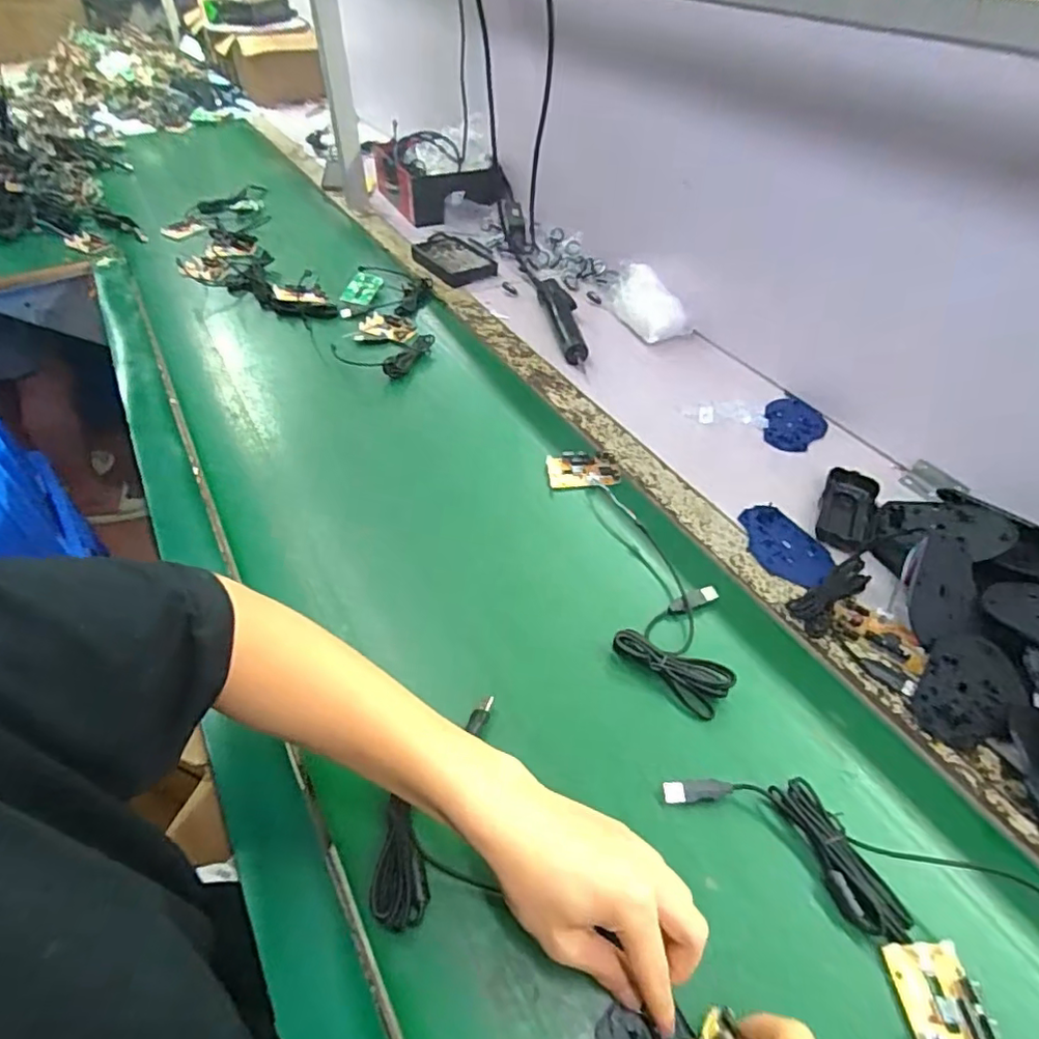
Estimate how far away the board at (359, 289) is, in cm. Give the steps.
Endpoints: (372, 272), (352, 305)
True size: about 6.1 cm
Size in pixels = sqrt((372 - 352)^2 + (305 - 272)^2) = 39 px
Focal length: about 600 px
Distance from the camera = focal length * true size / size in pixels = 600 * 6.1 / 39 = 93.8 cm
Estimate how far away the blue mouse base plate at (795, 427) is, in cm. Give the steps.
Endpoints: (763, 427), (828, 426)
True size: about 8.1 cm
Size in pixels = sqrt((828 - 763)^2 + (427 - 426)^2) = 65 px
Distance from the camera = focal length * true size / size in pixels = 600 * 8.1 / 65 = 74.8 cm
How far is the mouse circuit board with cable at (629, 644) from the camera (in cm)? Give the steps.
Endpoints: (600, 455), (704, 720)
True size: about 27.0 cm
Size in pixels = sqrt((704 - 600)^2 + (720 - 455)^2) = 285 px
Distance from the camera = focal length * true size / size in pixels = 600 * 27.0 / 285 = 56.8 cm
